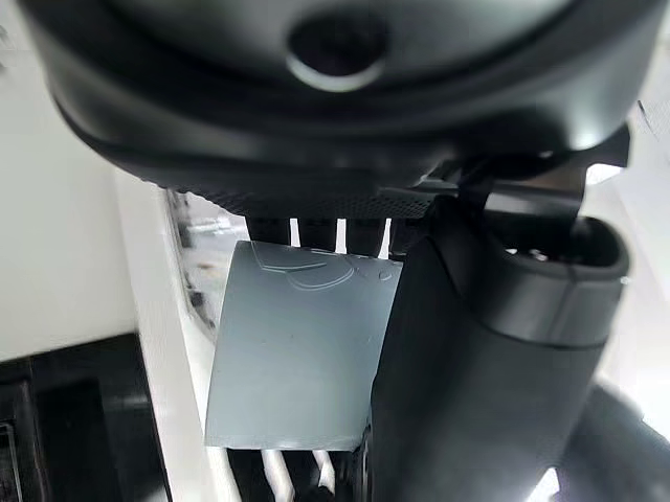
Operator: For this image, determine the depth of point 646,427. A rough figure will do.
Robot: About 7 cm.
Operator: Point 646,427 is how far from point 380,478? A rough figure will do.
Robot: About 7 cm.
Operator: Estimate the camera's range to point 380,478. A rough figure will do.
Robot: About 9 cm.
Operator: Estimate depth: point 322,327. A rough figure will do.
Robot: About 10 cm.
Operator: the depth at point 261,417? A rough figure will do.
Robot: About 10 cm.
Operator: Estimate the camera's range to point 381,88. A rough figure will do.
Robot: About 5 cm.
